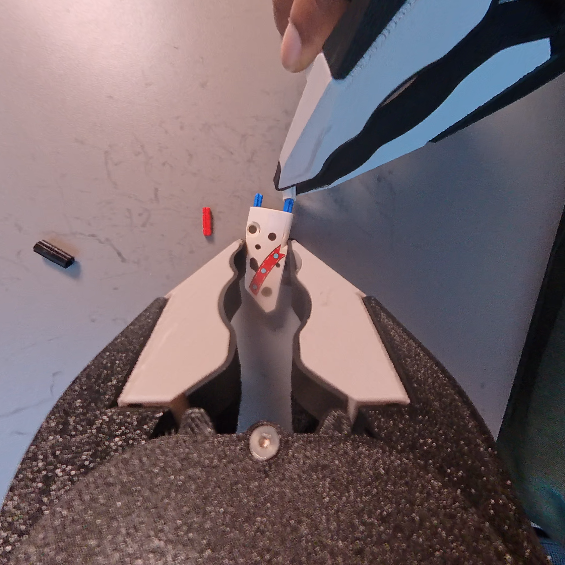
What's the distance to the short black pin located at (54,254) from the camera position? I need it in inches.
5.1 in

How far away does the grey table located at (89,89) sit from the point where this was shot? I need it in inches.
5.2 in

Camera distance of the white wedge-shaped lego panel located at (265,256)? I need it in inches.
5.7 in

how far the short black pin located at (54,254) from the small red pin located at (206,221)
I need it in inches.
3.0 in

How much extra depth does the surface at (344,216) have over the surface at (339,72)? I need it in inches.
3.5 in

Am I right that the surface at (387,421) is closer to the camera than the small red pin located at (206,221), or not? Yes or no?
Yes

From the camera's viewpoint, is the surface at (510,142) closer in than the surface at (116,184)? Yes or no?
No

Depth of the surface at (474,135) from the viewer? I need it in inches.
7.1 in

